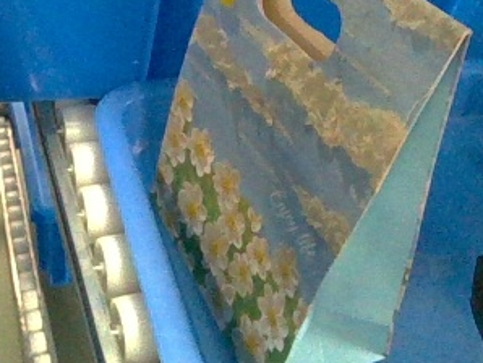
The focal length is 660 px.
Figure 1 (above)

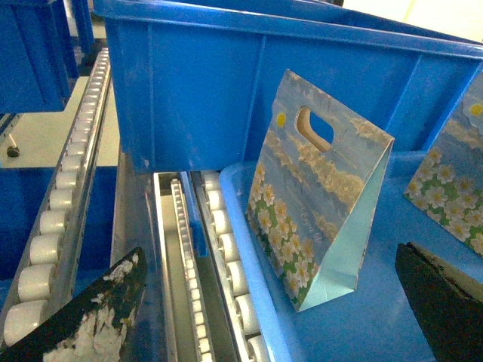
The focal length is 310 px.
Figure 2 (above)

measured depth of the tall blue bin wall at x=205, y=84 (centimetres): 29
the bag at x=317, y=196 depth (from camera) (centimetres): 21
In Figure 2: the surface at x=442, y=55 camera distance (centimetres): 36
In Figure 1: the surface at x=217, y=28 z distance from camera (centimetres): 26
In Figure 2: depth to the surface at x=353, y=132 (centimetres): 18
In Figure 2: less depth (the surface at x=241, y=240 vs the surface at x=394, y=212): surface at x=241, y=240
